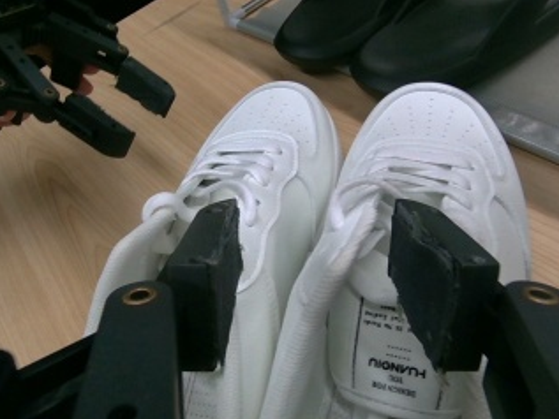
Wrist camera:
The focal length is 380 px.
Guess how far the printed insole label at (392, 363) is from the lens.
Around 5.8in
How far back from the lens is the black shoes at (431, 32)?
Around 11.6in
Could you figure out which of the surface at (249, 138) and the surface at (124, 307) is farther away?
The surface at (249, 138)
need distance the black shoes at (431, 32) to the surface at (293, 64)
Around 4.5in
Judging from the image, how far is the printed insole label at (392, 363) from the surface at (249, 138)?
Around 5.4in
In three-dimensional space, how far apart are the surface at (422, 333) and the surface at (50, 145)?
Around 16.0in
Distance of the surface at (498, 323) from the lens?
Around 2.7in
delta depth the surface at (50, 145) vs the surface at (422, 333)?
Around 11.8in
